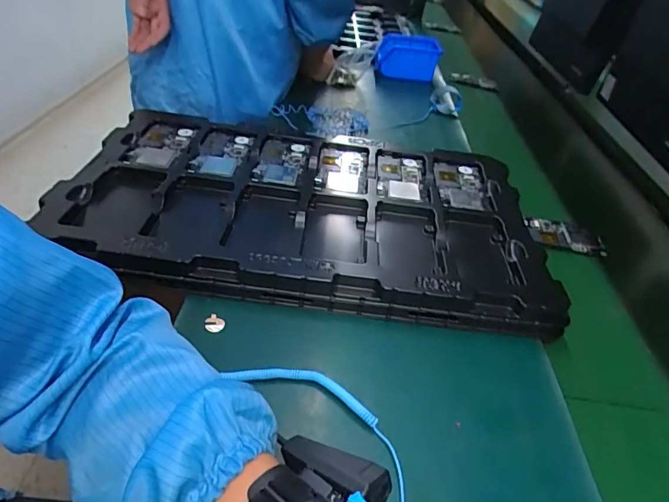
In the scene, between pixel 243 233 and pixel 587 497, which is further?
pixel 243 233

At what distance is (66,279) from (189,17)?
590 millimetres

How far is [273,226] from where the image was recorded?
1.723 feet

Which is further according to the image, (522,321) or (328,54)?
(328,54)

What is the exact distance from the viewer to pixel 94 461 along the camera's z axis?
0.286 metres

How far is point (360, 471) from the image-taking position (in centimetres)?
28.7

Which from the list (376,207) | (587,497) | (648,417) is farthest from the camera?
(376,207)

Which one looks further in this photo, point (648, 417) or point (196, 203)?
point (196, 203)

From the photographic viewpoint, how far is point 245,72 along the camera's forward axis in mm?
750

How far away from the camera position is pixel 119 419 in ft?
0.921

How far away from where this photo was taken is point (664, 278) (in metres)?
0.695

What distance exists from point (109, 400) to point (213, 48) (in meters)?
0.612

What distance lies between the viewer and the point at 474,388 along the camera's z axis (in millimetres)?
412

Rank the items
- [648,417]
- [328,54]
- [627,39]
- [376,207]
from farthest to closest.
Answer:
1. [627,39]
2. [328,54]
3. [376,207]
4. [648,417]

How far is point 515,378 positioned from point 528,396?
19 mm

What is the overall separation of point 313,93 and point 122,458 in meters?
0.699

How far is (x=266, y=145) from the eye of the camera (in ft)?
2.101

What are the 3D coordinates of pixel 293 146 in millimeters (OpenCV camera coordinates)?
(-58, -149, 658)

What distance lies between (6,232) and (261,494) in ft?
0.676

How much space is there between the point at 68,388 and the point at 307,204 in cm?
33.9

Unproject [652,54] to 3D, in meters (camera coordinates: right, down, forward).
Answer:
(0.644, -0.398, 0.932)

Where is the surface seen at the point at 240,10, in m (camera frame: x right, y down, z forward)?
(-0.141, -0.359, 0.686)

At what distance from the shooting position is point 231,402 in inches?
11.01
